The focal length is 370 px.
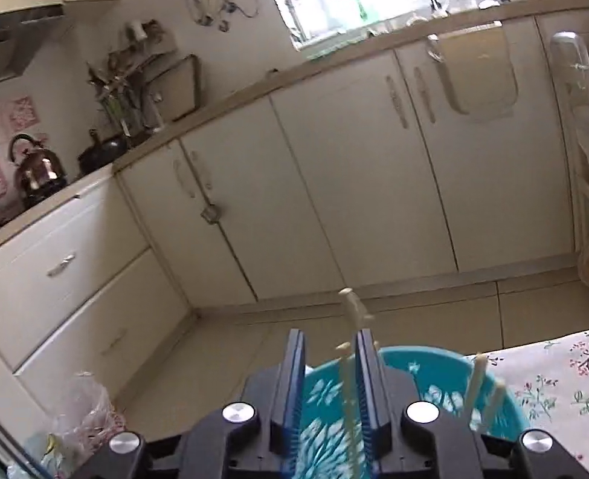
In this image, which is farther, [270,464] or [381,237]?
[381,237]

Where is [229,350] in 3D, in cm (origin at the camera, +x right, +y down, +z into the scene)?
(-24.2, 40.2, 130.8)

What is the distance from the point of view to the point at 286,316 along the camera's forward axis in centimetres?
136.7

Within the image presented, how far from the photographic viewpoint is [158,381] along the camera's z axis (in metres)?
1.301

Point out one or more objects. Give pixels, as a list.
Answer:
- pale chopstick (354, 452)

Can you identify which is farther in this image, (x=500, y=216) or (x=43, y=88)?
(x=43, y=88)

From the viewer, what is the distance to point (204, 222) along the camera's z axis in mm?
1338

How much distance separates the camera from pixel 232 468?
0.209 ft

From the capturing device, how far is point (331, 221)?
3.789 ft

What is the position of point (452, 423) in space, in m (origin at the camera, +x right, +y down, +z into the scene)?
(0.033, 0.039, 0.067)

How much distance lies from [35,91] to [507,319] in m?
2.300

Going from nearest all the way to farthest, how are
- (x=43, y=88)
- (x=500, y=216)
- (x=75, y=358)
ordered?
(x=500, y=216) < (x=75, y=358) < (x=43, y=88)

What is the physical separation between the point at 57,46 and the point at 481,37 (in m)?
2.114

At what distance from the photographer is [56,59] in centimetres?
159.6

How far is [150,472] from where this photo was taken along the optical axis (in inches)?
2.50

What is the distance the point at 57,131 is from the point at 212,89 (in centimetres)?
88.3

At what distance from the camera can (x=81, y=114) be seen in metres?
1.754

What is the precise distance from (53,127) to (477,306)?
208.0cm
